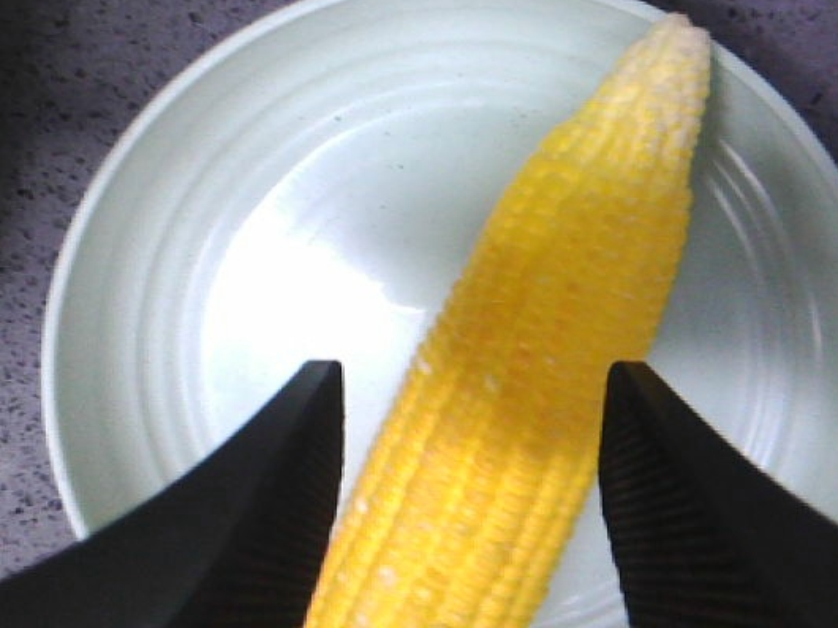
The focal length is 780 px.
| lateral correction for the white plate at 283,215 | left |
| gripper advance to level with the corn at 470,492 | 38 millimeters |
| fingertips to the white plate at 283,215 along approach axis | 84 millimeters |
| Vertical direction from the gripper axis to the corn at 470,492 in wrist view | down |
